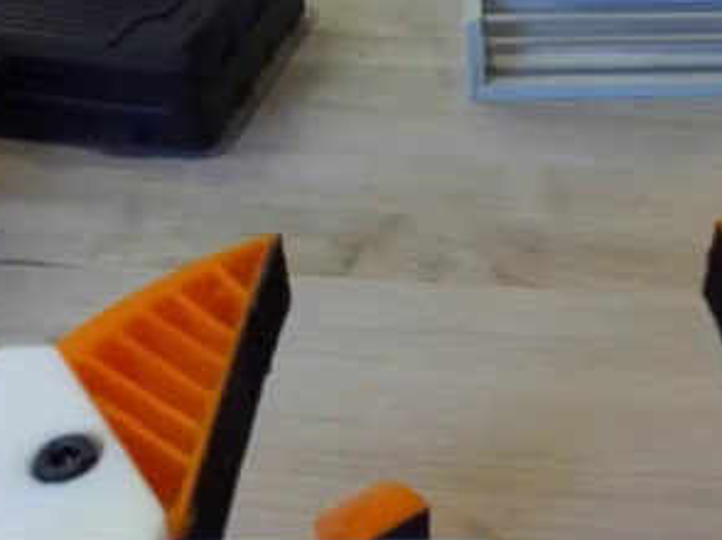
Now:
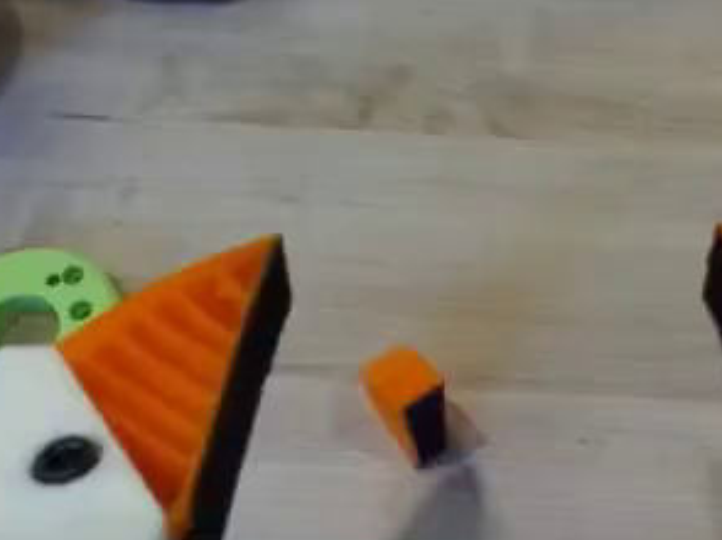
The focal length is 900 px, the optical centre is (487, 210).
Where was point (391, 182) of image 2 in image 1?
[377, 332]
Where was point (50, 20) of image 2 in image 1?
[6, 171]
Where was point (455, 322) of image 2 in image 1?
[451, 494]
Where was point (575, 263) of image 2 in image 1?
[605, 424]
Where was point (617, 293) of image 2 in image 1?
[662, 459]
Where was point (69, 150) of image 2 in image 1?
out of view
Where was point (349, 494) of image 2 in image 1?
out of view
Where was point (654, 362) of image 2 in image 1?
out of view
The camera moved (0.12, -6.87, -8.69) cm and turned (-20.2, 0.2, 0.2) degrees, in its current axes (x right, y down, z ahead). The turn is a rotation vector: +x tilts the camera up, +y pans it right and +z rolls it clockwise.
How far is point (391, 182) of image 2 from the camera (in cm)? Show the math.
In image 1: (377, 332)
Lens distortion: small
With the camera's turn undone = (377, 332) rotated by (20.2, -0.2, -0.2) degrees = (372, 11)
Disparity in y = 11 - 182 = -171 px
Pixels from centre = 11 - 210 = -199 px
Depth = (focal length × move down - pixels from centre × move ahead) / disparity = (900 × (-6.87) - (-199) × (-8.69)) / (-171) = (-6183 - 1729.31) / (-171) = -7912.31 / (-171) = 46.3 cm
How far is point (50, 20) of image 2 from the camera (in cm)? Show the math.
In image 1: (6, 171)
Lens distortion: small
With the camera's turn undone = (6, 171) rotated by (20.2, -0.2, -0.2) degrees = (-39, -165)
Disparity in y = -165 - 20 = -185 px
Pixels from centre = -165 - 210 = -375 px
Depth = (focal length × move down - pixels from centre × move ahead) / disparity = (900 × (-6.87) - (-375) × (-8.69)) / (-185) = (-6183 - 3258.75) / (-185) = -9441.75 / (-185) = 51.0 cm
